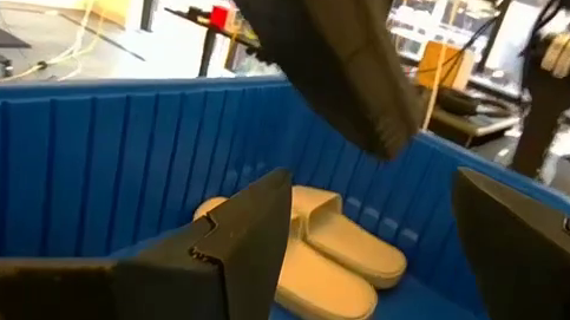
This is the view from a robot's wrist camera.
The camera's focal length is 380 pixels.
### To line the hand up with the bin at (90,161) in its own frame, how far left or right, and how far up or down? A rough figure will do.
left: 23 cm / down: 9 cm

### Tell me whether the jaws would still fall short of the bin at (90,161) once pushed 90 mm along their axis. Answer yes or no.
yes

